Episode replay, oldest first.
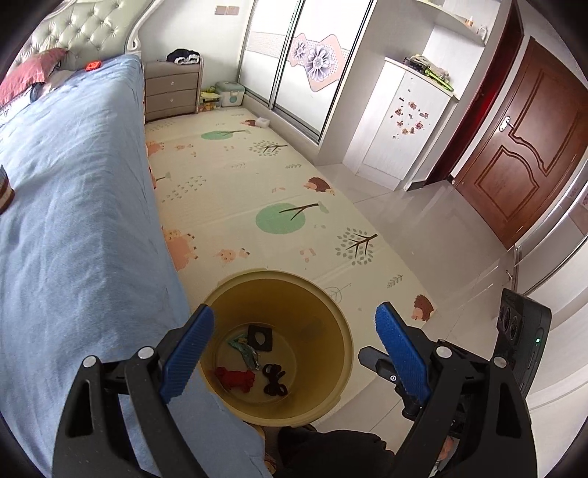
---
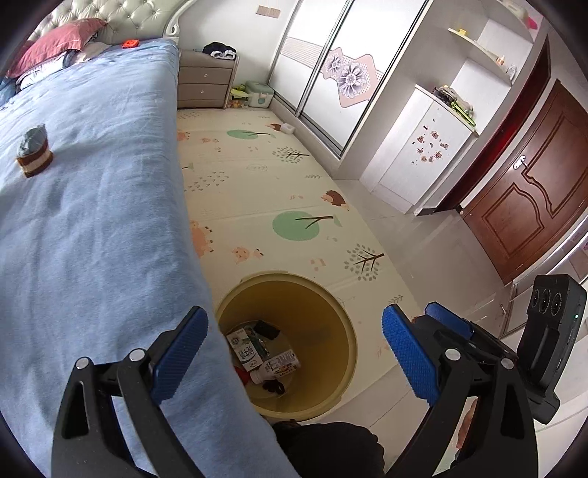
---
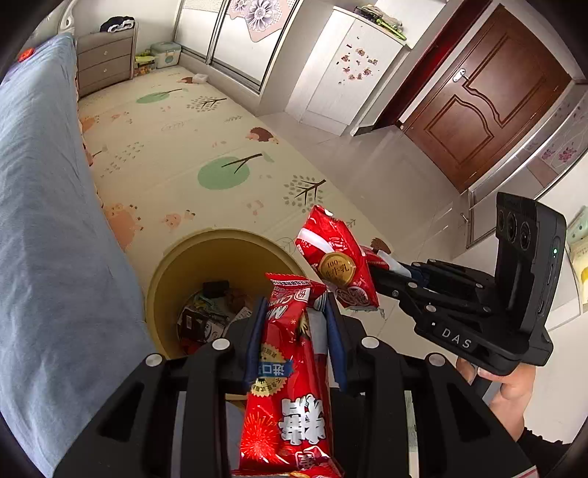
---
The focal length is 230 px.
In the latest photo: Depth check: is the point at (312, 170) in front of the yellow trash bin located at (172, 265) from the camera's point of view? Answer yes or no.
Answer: No.
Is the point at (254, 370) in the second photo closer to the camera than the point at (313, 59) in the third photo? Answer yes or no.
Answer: Yes.
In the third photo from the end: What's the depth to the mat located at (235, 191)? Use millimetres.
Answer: 937
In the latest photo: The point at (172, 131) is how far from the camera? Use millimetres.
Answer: 806
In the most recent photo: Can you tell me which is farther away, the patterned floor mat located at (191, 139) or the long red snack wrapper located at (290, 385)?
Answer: patterned floor mat
